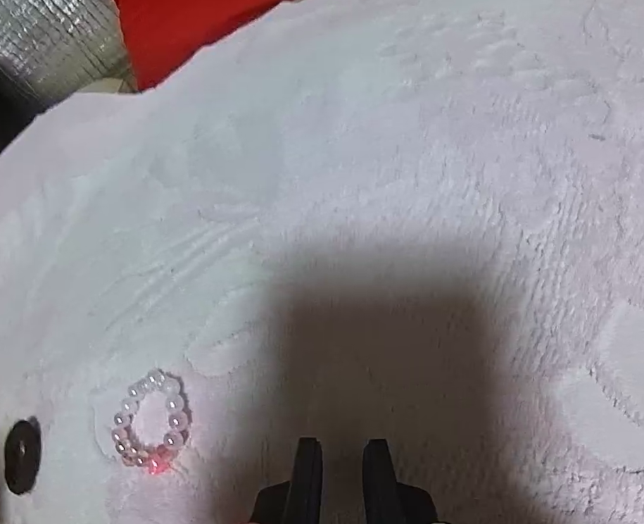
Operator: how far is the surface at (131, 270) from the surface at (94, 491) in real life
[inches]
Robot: 5.1 inches
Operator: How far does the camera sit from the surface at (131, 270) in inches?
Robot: 9.5 inches
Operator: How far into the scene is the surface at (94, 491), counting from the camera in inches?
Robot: 6.5 inches
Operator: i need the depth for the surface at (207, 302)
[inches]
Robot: 7.4 inches
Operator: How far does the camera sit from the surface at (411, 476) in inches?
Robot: 4.4 inches
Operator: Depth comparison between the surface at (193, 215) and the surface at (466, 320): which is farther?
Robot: the surface at (193, 215)
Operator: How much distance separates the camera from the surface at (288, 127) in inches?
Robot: 9.6 inches
